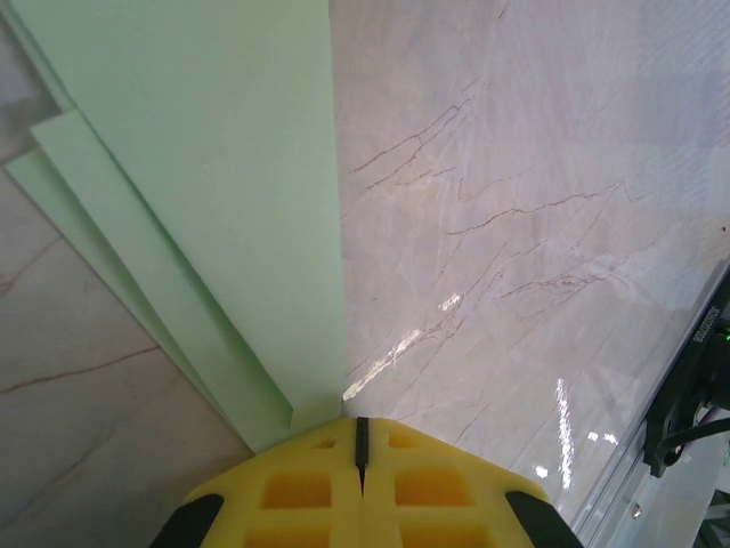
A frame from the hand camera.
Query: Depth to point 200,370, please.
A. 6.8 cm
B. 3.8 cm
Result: A
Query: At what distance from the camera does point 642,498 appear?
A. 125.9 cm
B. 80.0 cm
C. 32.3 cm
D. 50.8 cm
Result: C
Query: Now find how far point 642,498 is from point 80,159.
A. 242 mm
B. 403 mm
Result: B
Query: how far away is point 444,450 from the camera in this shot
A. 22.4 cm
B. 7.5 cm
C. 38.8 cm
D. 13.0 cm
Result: B
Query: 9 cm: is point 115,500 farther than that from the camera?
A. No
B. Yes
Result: A
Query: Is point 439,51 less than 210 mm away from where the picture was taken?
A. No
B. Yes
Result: B
